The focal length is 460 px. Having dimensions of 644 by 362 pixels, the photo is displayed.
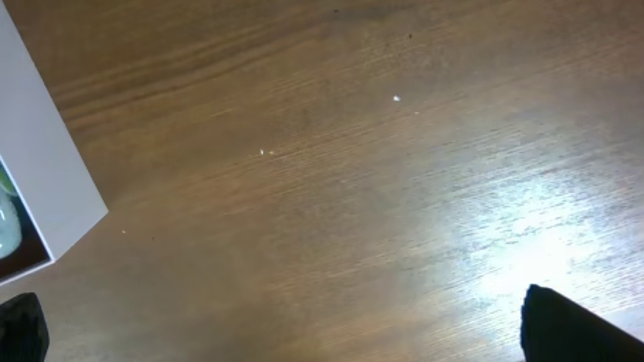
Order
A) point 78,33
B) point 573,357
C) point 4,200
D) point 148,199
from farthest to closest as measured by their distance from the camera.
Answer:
1. point 148,199
2. point 78,33
3. point 4,200
4. point 573,357

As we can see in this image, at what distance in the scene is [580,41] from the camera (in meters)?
0.353

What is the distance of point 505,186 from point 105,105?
1.024 feet

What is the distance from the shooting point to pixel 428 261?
0.387 m

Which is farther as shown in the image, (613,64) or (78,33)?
(613,64)

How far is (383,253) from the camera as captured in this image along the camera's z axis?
1.251 ft

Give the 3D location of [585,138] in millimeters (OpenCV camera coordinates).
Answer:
(197, -33, 372)

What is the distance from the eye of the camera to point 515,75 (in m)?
0.354

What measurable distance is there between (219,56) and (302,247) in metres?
0.162

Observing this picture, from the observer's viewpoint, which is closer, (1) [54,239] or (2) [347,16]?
(1) [54,239]

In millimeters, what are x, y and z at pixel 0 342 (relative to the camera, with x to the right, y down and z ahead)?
(-57, 29, 77)

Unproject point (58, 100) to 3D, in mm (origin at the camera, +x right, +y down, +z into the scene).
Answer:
(-198, -61, 322)

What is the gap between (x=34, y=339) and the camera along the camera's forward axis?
0.089 m

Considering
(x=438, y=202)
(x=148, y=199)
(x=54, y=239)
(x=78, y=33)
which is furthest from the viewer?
(x=438, y=202)

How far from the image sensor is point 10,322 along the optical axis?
81 millimetres

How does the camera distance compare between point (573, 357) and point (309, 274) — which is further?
point (309, 274)

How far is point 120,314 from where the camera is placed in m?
0.373

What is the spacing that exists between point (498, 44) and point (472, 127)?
6.2 cm

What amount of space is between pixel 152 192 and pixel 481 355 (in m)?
0.303

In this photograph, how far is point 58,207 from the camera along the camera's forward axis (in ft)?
0.919

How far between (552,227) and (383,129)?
15.8 cm

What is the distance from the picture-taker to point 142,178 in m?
0.345

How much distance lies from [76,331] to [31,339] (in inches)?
13.22
